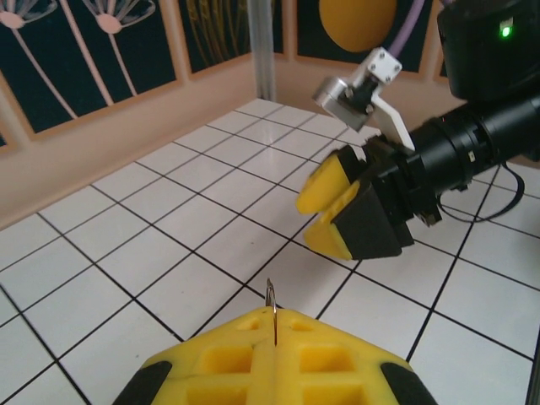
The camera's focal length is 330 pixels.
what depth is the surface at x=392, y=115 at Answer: Depth: 23.7 centimetres.
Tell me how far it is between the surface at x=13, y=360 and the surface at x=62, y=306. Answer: It's about 7.1 centimetres.
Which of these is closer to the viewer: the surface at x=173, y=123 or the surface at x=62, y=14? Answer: The surface at x=62, y=14 is in front.
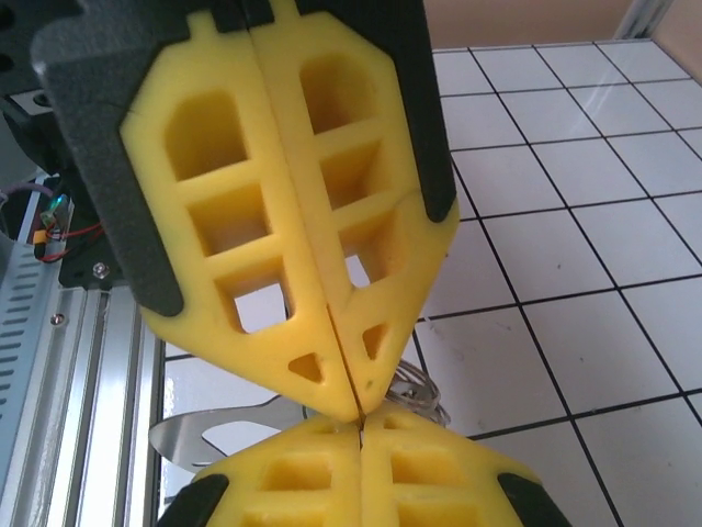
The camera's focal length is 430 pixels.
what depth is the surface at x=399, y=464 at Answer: Depth: 7.1 centimetres.
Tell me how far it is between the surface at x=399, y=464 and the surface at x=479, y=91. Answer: It's about 57.3 centimetres.
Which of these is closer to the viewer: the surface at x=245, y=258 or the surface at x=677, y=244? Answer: The surface at x=245, y=258 is in front.
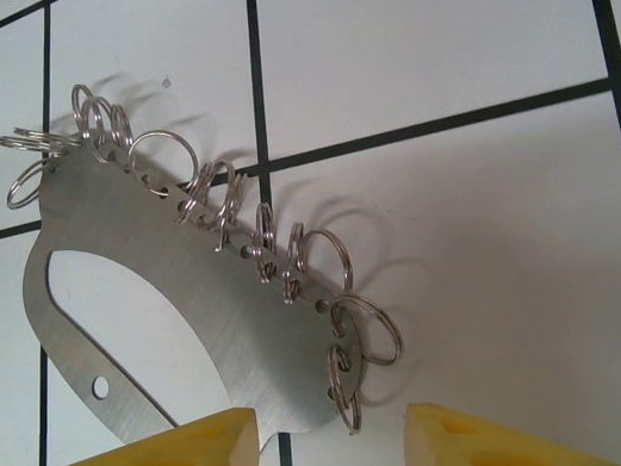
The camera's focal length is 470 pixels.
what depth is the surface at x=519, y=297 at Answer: Depth: 11.6 centimetres.
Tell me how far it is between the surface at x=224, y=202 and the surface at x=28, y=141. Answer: It's about 10.5 centimetres.
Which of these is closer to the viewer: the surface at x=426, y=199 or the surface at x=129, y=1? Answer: The surface at x=426, y=199 is in front.
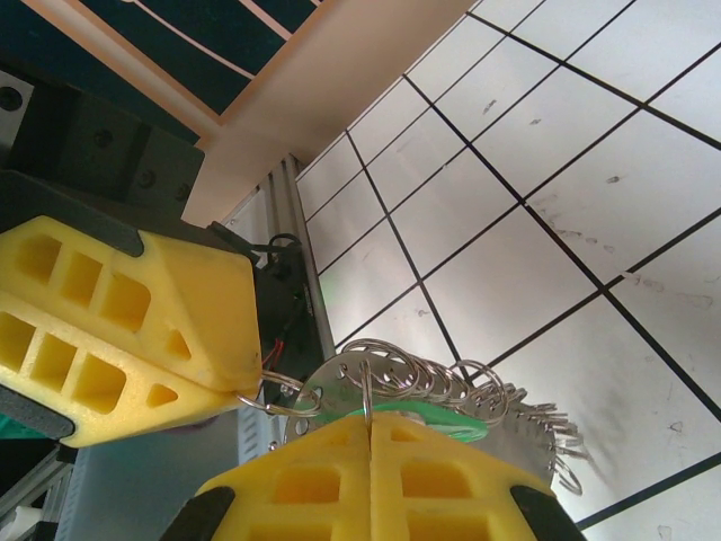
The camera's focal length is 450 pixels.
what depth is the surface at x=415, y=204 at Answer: Depth: 41.9 centimetres.
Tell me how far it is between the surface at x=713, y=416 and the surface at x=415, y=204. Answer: It's about 27.7 centimetres.
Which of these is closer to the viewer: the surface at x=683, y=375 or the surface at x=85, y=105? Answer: The surface at x=85, y=105 is in front.
